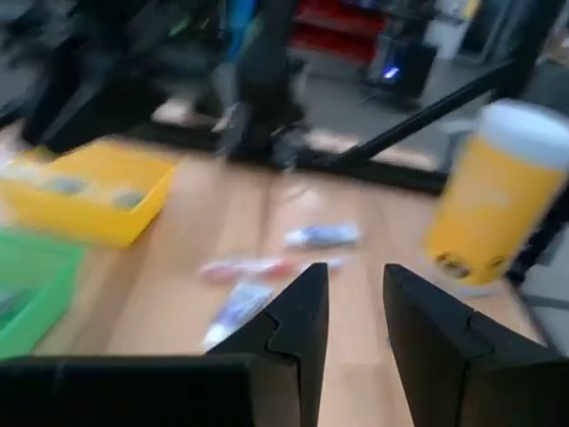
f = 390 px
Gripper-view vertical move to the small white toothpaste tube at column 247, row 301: Down.
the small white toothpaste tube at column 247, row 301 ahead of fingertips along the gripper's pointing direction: 0.228 meters.
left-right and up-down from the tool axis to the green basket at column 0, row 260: Left by 0.289 meters / down by 0.091 meters.
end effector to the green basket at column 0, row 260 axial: 0.197 meters.
